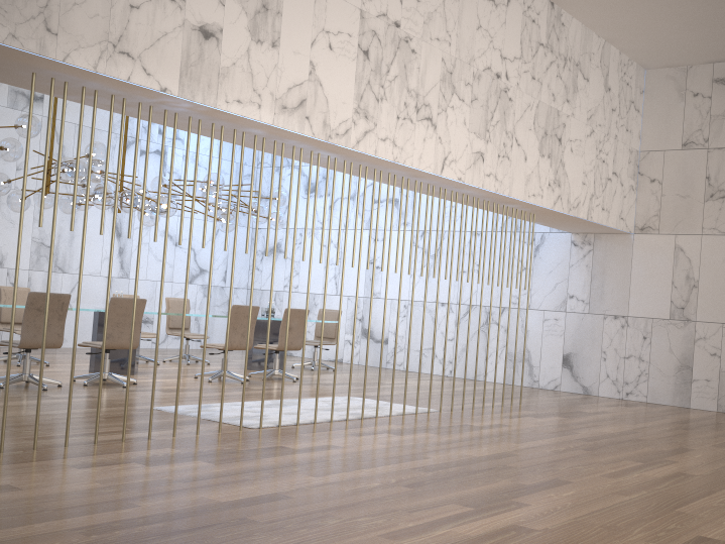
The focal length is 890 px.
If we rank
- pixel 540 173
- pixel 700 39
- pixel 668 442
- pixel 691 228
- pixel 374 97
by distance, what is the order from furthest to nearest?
pixel 691 228 → pixel 700 39 → pixel 540 173 → pixel 668 442 → pixel 374 97

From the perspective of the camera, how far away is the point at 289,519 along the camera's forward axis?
4.57m

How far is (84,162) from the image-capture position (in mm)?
11225

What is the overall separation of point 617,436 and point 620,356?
4735 millimetres

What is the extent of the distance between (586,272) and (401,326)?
3.58 m

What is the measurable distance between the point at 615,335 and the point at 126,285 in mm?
8405

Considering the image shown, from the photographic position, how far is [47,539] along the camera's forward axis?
3.87 m

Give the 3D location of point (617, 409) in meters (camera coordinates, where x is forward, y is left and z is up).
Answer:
(11.85, -3.38, -1.82)

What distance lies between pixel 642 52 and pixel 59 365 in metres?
9.17

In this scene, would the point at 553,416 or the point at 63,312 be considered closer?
the point at 63,312

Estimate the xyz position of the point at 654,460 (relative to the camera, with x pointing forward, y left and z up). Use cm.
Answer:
(756, -247, -160)

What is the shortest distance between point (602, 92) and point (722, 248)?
2831mm

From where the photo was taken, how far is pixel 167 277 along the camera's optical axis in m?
16.7

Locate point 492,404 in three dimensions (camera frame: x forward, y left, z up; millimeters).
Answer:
(10847, -1579, -1604)

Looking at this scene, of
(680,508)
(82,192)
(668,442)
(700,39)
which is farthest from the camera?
(700,39)

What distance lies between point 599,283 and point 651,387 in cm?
175

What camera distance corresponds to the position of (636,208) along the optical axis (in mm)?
13544

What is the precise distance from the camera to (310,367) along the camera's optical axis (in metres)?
14.8

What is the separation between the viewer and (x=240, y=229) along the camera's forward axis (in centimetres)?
1811

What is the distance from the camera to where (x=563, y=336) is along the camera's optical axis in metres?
14.1

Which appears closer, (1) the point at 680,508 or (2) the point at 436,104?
(1) the point at 680,508

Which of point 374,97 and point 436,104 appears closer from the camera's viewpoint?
point 374,97

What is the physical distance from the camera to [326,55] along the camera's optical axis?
302 inches
